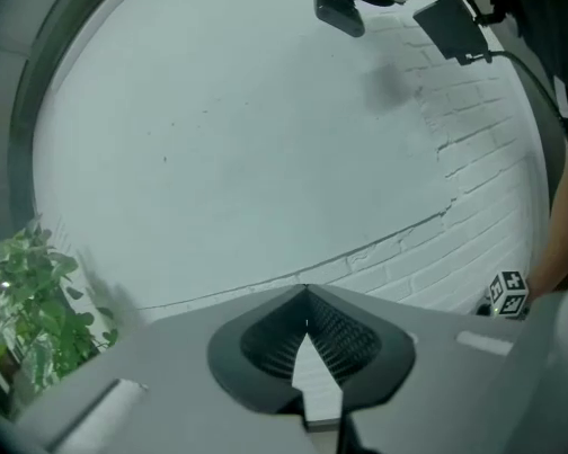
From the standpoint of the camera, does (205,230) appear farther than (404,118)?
Yes

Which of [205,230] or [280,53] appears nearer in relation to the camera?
[280,53]

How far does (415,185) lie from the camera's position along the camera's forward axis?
0.274 metres

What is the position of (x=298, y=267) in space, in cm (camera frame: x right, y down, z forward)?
(3.0, 9.0, 37.3)

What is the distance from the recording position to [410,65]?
198mm

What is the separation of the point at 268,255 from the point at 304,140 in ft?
0.818

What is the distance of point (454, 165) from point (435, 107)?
134mm

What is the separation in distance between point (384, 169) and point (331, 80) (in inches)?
8.11

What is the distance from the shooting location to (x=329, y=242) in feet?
1.124

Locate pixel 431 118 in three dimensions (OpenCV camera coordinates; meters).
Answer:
(0.296, -0.219, 0.225)

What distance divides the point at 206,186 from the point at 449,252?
586 mm

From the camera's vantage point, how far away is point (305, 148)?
11.64 inches

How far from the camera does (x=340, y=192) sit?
30.8 centimetres

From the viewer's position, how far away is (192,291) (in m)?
0.455

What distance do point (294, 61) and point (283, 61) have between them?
23 mm

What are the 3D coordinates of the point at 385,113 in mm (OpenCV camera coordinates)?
(191, -218, 245)

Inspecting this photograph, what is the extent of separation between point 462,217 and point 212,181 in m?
0.578

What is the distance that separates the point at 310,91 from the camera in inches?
10.28

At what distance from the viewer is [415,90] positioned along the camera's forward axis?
8.47 inches

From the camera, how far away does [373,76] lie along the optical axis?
0.226 m
